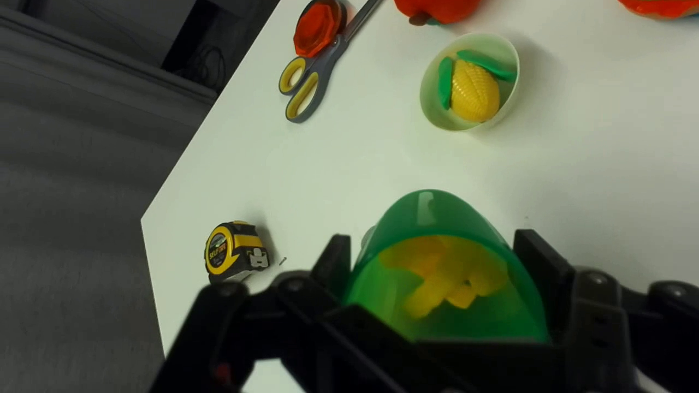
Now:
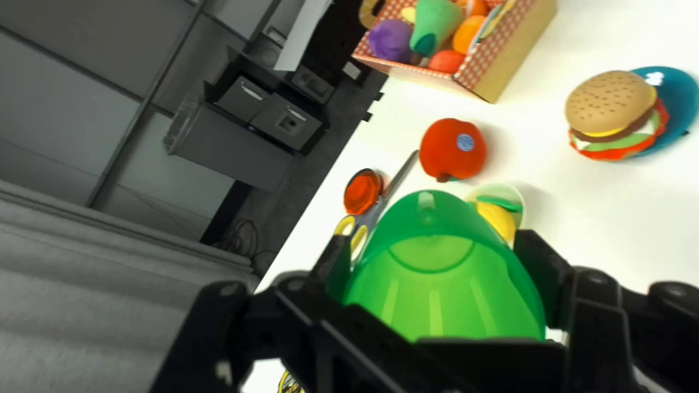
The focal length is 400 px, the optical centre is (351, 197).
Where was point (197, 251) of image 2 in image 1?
[157, 77]
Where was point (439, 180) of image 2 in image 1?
[413, 21]
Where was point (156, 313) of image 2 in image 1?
[110, 141]
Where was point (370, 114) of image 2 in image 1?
out of view
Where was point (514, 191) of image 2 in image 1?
[509, 48]
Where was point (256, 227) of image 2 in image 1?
[224, 57]
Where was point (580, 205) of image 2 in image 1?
[591, 79]
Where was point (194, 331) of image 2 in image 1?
on the gripper
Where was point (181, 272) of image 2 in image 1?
[136, 100]
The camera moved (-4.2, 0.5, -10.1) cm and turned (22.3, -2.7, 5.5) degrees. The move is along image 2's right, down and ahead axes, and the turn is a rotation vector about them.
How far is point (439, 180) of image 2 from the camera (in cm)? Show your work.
Same point in image 1: (413, 21)
Lens distortion: small
Corrected for the turn = (413, 21) rotated by (-22.3, 2.7, -5.5) degrees = (418, 181)
Parallax in x = 418 − 439 = -21 px
Pixels from centre = 418 − 351 = 67 px
Depth = (focal length × move right − pixels from centre × move ahead) / parallax = (400 × (-4.2) − 67 × (-10.1)) / (-21) = (-1680 − (-676.7)) / (-21) = -1003.3 / (-21) = 47.8 cm
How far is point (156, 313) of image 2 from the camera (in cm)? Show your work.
Same point in image 1: (110, 141)
Lens distortion: small
Corrected for the turn = (110, 141) rotated by (-22.3, 2.7, -5.5) degrees = (131, 321)
Parallax in x = 131 − 156 = -25 px
Pixels from centre = 131 − 351 = -220 px
Depth = (focal length × move right − pixels from centre × move ahead) / parallax = (400 × (-4.2) − (-220) × (-10.1)) / (-25) = (-1680 − 2222) / (-25) = -3902 / (-25) = 156.1 cm
